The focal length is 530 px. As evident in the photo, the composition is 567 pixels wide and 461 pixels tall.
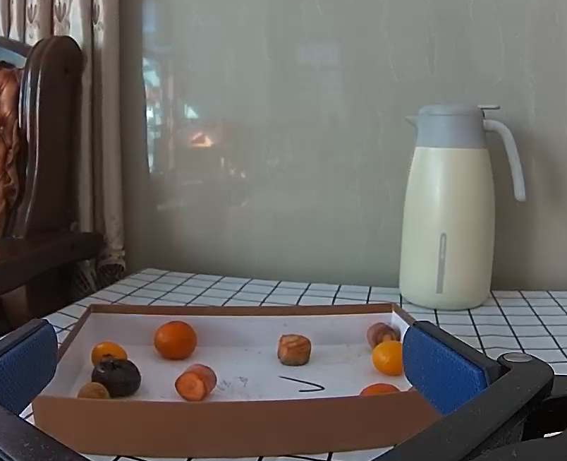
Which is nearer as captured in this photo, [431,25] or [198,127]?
[431,25]

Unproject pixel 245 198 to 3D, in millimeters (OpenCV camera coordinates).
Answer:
(-64, -55, 894)

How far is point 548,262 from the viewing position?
794 millimetres

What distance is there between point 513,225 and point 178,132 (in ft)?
1.93

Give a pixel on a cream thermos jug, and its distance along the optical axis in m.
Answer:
(448, 207), 0.682 m

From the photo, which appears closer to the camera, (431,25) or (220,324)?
(220,324)

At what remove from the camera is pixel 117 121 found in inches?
34.88

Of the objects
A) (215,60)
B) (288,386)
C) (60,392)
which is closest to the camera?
(60,392)

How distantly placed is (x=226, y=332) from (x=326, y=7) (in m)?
0.56

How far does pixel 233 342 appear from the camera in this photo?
0.56 meters

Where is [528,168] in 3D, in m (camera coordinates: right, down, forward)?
(0.396, -0.094, 0.784)

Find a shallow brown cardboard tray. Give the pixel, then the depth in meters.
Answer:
[233,427], 0.350 meters

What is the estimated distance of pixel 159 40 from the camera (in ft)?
2.91

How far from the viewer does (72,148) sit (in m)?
0.86

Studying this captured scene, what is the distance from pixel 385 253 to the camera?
2.801ft

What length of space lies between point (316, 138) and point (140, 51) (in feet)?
1.18

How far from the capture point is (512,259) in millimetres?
807

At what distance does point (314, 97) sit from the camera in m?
0.84

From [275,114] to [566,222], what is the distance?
51.9 centimetres
